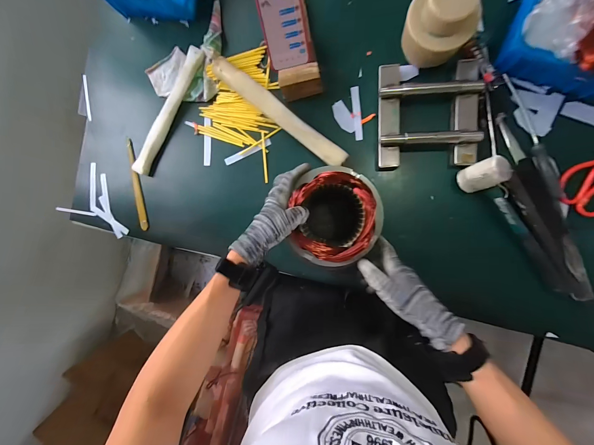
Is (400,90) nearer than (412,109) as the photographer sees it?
Yes

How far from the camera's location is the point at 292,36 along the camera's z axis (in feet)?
1.618

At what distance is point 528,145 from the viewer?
474 mm

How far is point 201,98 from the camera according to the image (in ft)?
1.864

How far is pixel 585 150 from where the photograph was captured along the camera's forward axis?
0.472m

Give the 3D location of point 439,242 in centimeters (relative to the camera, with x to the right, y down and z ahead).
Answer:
(29.2, 4.1, 53.2)

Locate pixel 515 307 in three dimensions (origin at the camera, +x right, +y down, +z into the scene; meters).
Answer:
(0.419, 0.164, 0.497)

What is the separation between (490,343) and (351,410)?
4.684ft

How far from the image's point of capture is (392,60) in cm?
51.6

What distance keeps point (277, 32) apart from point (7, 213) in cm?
133.0

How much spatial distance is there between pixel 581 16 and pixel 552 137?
18.3 centimetres

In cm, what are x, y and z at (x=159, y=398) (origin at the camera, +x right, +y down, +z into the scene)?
(-14.6, 18.8, 27.5)

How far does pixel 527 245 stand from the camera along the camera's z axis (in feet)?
1.538

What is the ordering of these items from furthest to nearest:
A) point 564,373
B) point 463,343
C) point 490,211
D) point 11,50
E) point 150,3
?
point 564,373
point 11,50
point 150,3
point 490,211
point 463,343

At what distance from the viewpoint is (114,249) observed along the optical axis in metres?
1.349

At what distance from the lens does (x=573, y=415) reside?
1.230m

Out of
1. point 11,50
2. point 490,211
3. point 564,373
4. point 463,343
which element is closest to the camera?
point 463,343

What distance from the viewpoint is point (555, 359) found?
1.257m

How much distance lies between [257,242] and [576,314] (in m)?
0.601

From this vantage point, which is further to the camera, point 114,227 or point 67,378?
point 67,378

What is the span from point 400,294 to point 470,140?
325mm

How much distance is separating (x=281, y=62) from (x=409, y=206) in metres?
0.387
